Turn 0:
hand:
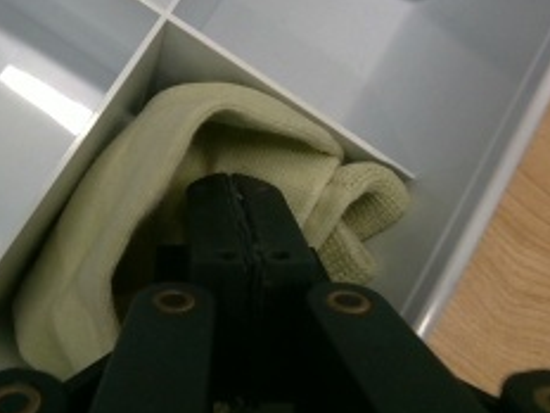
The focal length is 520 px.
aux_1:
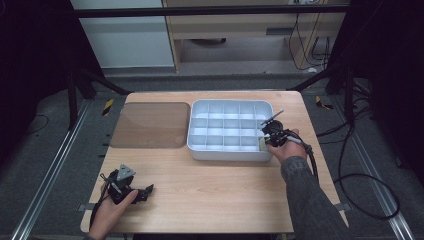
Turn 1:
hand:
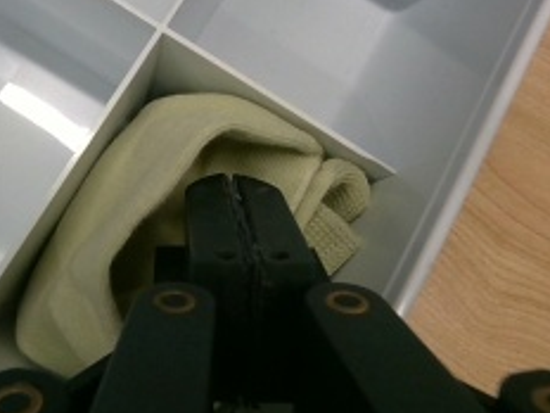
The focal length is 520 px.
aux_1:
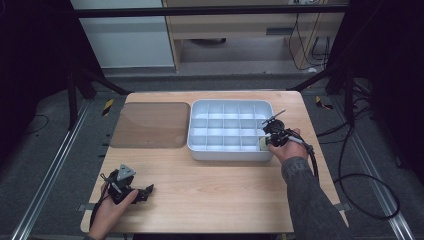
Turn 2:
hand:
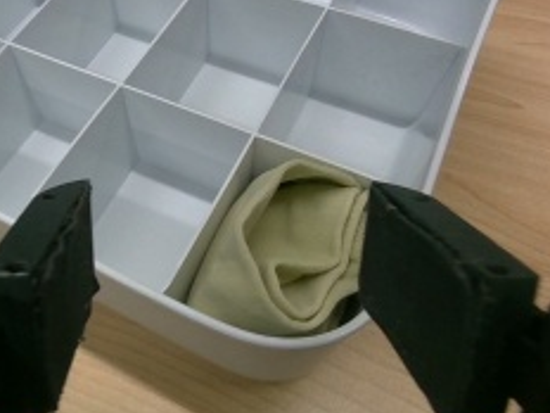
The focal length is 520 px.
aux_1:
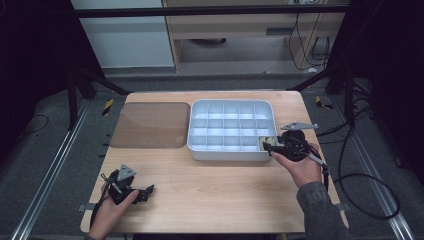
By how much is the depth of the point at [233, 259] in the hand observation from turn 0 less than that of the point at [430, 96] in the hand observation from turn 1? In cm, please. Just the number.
5.3
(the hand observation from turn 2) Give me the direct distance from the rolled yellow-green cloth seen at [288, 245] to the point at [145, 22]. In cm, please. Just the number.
17.7
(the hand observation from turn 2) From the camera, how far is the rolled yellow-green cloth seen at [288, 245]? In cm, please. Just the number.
18.2
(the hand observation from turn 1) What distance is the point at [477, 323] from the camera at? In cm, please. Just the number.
18.1
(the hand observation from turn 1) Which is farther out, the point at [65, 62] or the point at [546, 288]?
point at [546, 288]
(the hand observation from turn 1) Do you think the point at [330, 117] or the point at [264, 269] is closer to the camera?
point at [264, 269]
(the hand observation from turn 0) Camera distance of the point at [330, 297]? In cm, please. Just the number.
7.0
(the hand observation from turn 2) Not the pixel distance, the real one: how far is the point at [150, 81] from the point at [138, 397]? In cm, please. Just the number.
13.6
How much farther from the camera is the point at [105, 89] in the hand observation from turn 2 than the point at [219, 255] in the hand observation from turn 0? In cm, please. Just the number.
13.7
